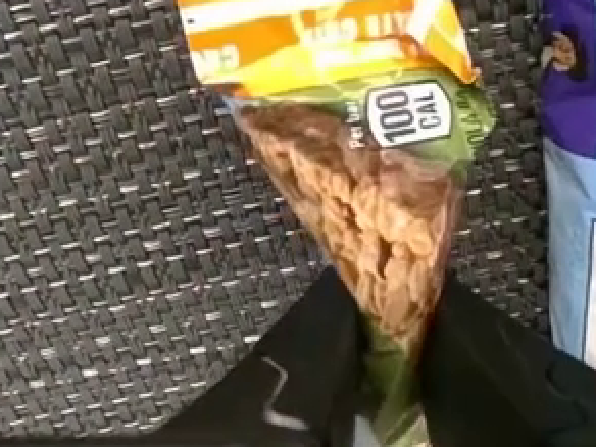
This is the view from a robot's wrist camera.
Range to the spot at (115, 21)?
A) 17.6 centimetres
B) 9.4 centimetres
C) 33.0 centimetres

B

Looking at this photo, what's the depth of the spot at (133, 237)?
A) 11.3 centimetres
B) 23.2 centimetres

A

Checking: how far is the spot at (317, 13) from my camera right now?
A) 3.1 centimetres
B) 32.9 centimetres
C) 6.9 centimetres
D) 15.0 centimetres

C

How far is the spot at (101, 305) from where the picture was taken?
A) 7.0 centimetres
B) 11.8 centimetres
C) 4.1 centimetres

B

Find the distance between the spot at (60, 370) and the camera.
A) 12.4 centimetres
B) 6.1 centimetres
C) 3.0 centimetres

A

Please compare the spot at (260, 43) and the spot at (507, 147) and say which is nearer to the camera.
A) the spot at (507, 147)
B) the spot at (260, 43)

B

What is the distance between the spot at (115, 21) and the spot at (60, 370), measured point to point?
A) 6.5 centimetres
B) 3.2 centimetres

A

